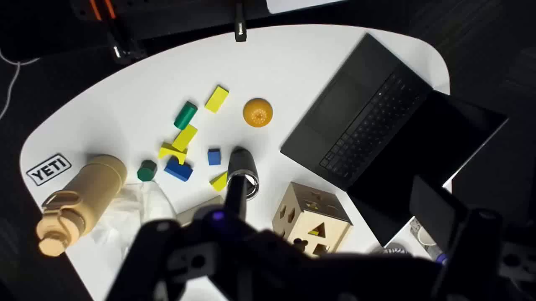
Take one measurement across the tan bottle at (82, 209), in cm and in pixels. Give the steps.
Physical size ≈ 9.7 cm
Endpoints: (64, 187), (95, 223)
Apparent size = √((95 − 64)² + (223 − 187)²) = 48 px
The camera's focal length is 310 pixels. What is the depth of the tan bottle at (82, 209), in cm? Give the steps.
Depth = focal length × physical size / apparent size = 310 × 9.7 / 48 = 62.6 cm
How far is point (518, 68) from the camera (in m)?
1.61
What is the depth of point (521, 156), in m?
1.83
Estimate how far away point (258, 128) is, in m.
0.78
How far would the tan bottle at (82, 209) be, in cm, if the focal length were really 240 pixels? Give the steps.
Depth = focal length × physical size / apparent size = 240 × 9.7 / 48 = 48.5 cm
